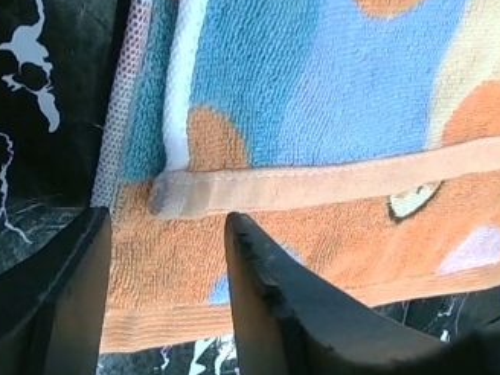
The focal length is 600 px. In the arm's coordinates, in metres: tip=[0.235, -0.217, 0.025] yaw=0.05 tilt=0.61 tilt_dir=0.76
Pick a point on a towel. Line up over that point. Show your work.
Towel: pixel (394, 32)
Where the gripper would land: (147, 206)
Gap right in the image ~ 0.077 m
Gap up in the image ~ 0.038 m
Image right, in the arm's axes = (cos(yaw), sin(yaw)) = (cos(0.05), sin(0.05)) = (0.999, 0.050)
Image up, in the arm's axes = (-sin(yaw), cos(yaw)) = (-0.050, 0.999)
Move = gap right * image right + gap up * image up = 0.077 * (0.999, 0.050) + 0.038 * (-0.050, 0.999) = (0.075, 0.042) m
New position = tip + move = (0.235, -0.217) + (0.075, 0.042) = (0.310, -0.175) m
Distance to move = sqrt(0.075**2 + 0.042**2) = 0.086 m
Lined up before moving (within 0.02 m)? 0.086 >= 0.02, so no
